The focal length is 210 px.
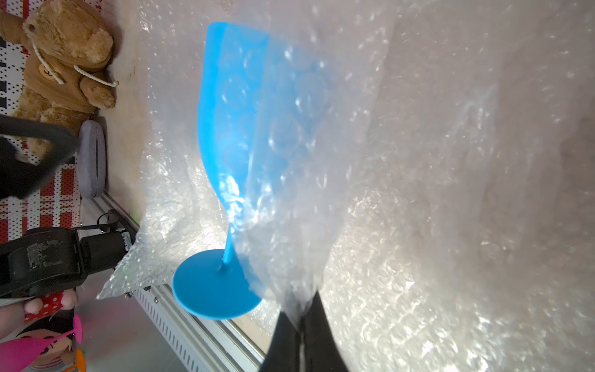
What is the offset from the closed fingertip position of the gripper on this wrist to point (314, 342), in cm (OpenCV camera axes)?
(0.4, -0.6, -3.2)

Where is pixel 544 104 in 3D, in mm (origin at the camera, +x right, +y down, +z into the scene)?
(141, -42, 119)

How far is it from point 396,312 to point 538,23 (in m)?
0.194

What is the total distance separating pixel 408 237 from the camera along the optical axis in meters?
0.155

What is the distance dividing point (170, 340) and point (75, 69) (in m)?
0.508

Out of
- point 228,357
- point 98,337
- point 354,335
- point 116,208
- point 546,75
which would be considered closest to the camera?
point 546,75

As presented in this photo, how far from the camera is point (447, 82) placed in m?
0.140

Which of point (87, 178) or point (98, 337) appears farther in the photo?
point (98, 337)

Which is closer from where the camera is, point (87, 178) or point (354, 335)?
point (354, 335)

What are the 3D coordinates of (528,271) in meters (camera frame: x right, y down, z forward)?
(0.138, 0.050, 0.125)

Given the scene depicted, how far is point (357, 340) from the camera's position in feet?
0.584

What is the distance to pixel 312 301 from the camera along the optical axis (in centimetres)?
8.0

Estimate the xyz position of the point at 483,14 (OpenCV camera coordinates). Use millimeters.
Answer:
(117, -100, 132)

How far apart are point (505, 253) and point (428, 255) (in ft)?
0.137

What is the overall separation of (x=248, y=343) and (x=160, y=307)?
0.209 m

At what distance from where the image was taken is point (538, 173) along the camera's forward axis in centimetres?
12.1

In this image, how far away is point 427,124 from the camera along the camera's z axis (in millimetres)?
146

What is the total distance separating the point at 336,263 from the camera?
0.182 meters

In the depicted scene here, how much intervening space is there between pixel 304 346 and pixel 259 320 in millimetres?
212

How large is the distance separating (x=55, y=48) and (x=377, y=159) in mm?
580

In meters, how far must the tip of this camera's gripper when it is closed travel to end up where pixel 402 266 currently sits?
0.100

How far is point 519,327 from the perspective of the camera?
127 mm

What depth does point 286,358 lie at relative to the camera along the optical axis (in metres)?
0.058

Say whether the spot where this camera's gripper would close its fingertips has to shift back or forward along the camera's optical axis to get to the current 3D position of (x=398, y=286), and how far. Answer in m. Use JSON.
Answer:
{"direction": "forward", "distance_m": 0.064}

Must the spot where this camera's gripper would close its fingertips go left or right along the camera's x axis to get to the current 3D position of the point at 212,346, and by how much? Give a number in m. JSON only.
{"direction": "left", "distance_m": 0.122}

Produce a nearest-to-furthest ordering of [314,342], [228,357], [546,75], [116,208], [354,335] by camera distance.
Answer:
[314,342] → [546,75] → [354,335] → [228,357] → [116,208]

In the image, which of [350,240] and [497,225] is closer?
[497,225]
